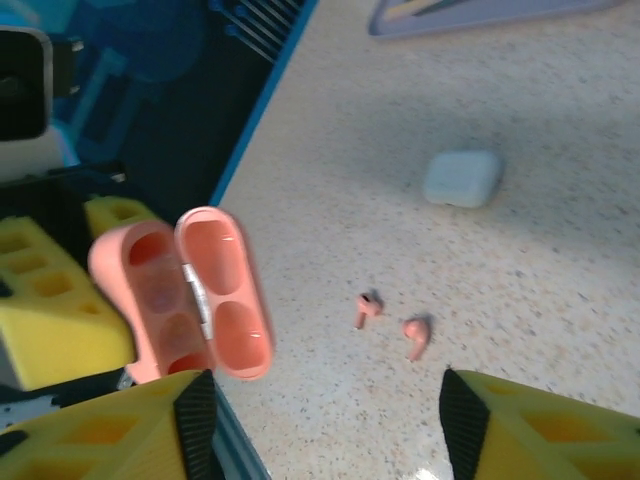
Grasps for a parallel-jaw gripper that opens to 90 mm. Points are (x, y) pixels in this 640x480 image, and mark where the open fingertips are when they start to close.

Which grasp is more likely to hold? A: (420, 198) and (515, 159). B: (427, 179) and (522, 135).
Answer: A

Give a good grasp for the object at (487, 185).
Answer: [[451, 221], [479, 146]]

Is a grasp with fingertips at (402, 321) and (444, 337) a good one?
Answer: Yes

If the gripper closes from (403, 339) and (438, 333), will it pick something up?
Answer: Yes

